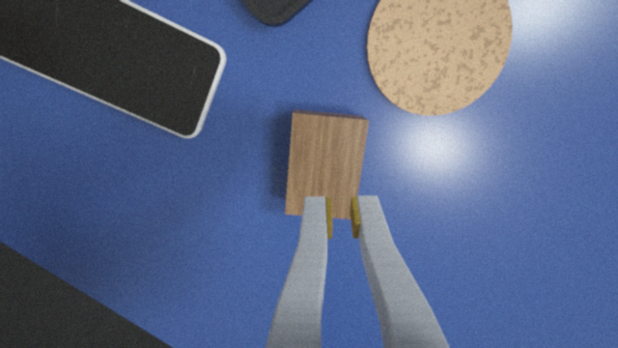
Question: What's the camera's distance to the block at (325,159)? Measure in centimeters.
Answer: 21.3 cm

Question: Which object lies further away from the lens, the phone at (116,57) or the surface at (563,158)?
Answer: the surface at (563,158)

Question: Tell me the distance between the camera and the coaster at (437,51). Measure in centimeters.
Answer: 21.4 cm

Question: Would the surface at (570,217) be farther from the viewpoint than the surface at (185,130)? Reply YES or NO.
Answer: YES

